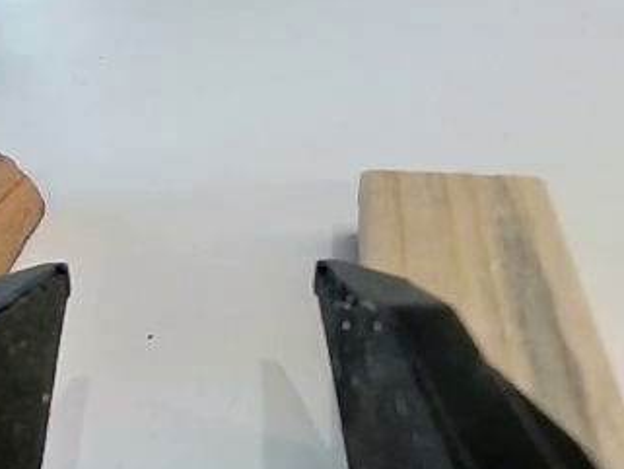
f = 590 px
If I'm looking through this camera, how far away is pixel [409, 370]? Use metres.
0.068 metres

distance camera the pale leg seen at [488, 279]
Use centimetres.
11.9 centimetres

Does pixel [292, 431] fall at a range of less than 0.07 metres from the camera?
nope

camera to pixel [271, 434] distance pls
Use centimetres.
11.8 centimetres

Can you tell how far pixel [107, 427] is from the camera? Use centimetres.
12.1 centimetres

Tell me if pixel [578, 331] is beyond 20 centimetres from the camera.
nope

